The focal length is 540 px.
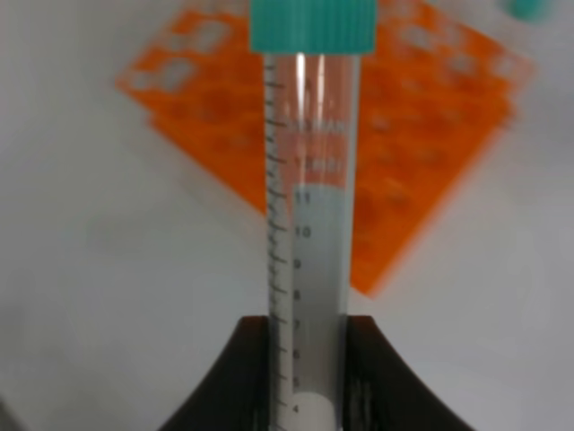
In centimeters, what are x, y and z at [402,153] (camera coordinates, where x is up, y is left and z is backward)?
(3.7, -6.6, -32.1)

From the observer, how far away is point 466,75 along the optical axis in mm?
328

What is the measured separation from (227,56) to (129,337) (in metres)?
0.191

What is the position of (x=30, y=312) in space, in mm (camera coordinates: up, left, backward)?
(-66, 176, -377)

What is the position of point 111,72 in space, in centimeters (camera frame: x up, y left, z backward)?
(10.9, 13.5, -41.9)

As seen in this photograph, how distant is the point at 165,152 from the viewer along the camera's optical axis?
393 mm

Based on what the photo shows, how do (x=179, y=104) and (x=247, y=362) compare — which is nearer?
(x=247, y=362)

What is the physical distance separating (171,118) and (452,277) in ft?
0.653

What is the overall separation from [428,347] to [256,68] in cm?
19.9

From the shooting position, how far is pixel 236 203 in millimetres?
372

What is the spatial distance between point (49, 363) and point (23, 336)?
0.092ft

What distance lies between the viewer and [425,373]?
328mm

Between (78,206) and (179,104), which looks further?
(78,206)

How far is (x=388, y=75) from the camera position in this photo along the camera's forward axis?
0.334m

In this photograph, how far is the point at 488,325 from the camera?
332mm

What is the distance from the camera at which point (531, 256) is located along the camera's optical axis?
0.341 metres

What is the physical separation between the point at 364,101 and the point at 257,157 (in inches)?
2.97

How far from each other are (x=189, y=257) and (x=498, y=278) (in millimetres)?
198

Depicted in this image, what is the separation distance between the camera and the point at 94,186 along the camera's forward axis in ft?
1.299

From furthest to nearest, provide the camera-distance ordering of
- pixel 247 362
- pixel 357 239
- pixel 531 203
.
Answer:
pixel 531 203 > pixel 357 239 > pixel 247 362

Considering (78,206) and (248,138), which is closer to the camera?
(248,138)

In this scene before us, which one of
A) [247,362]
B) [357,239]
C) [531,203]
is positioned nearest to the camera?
[247,362]

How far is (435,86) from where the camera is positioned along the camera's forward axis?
1.079 ft
